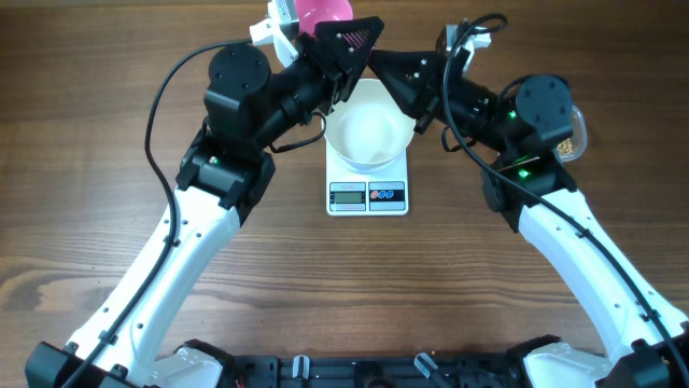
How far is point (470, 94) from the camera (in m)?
0.56
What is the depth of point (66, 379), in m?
0.44
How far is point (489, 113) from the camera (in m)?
0.56
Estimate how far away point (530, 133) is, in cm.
49.4
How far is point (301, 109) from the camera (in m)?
0.54
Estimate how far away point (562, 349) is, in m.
0.65
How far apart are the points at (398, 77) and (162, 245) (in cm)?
31.3
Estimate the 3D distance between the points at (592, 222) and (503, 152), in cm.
12.8
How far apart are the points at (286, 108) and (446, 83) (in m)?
0.17
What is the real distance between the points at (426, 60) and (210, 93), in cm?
25.9
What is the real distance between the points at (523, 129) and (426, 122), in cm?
12.4
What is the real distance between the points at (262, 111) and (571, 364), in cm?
45.8
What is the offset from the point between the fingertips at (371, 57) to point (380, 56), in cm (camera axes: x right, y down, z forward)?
1.0, 0.0, -0.6
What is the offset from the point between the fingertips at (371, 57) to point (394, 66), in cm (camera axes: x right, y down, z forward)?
2.8, 0.8, 0.8
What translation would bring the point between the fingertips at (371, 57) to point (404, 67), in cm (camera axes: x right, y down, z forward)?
3.9, 0.9, 0.8
